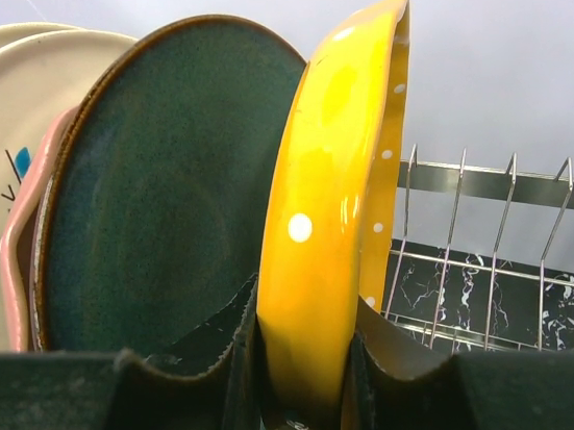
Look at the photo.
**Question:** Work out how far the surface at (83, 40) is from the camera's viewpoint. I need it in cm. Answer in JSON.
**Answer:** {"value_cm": 19.7}

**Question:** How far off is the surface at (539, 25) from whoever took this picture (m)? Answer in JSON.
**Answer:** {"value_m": 0.334}

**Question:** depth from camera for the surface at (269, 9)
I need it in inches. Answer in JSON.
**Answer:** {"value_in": 16.5}

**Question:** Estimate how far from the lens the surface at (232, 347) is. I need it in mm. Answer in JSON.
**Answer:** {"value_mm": 80}

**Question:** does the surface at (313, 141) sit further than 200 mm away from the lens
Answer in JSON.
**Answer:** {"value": false}

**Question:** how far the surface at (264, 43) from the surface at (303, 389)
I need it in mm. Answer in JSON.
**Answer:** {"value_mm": 154}

